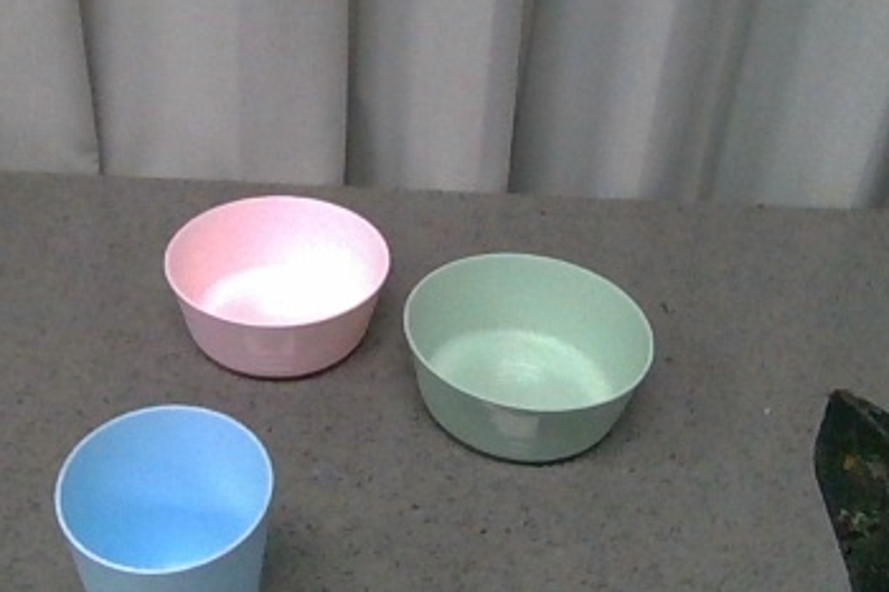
Question: In a left-to-right mirrored copy of this picture, which half holds the pink bowl @ (278, 278): left or right?
Answer: right

Question: To slide the pink bowl @ (278, 278) toward the centre of the photo, which side of it should you push on, left or right?
Answer: left

